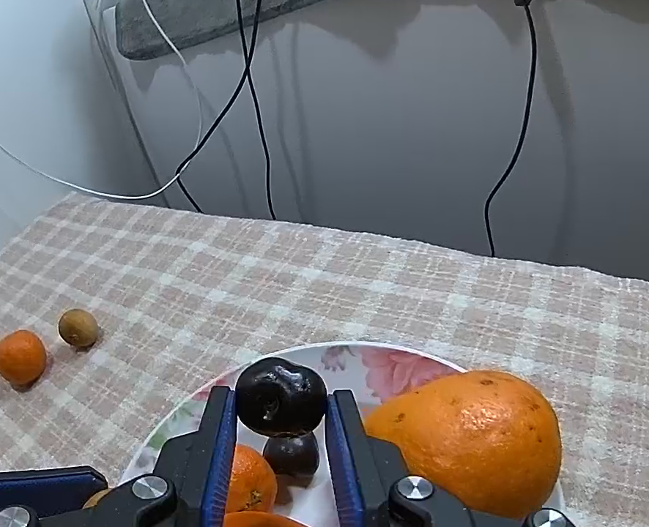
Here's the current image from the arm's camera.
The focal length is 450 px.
- closest between the surface at [36, 484] and the surface at [135, 217]: the surface at [36, 484]
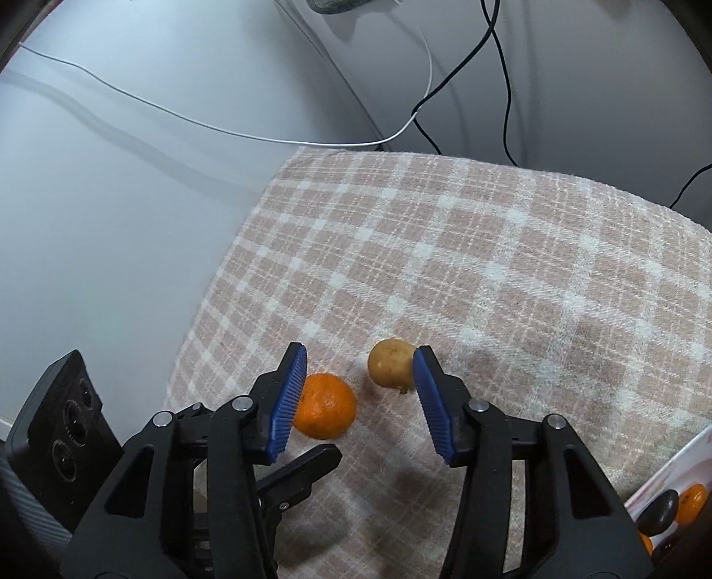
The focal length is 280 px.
- closest between the surface at [229, 365] and the surface at [425, 333]: the surface at [425, 333]
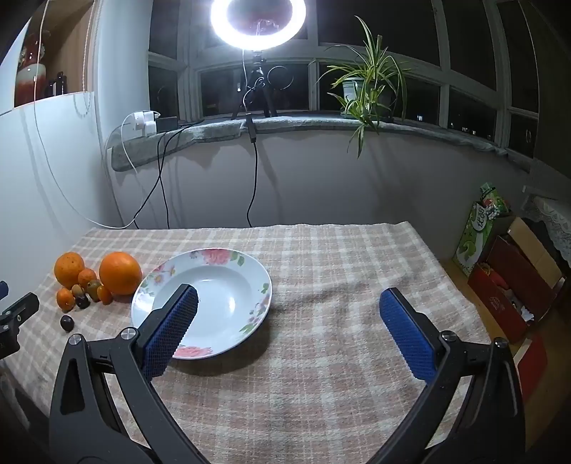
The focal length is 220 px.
- closest between the surface at [146, 118] and the surface at [204, 103]: the surface at [146, 118]
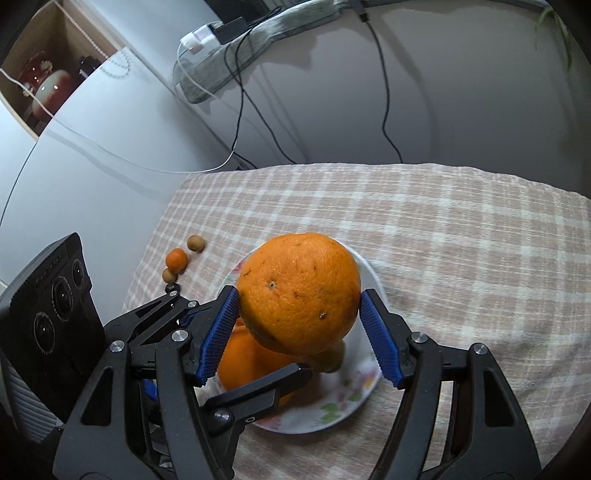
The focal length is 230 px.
- closest between the surface at [388, 356] and the surface at [452, 276]: the surface at [388, 356]
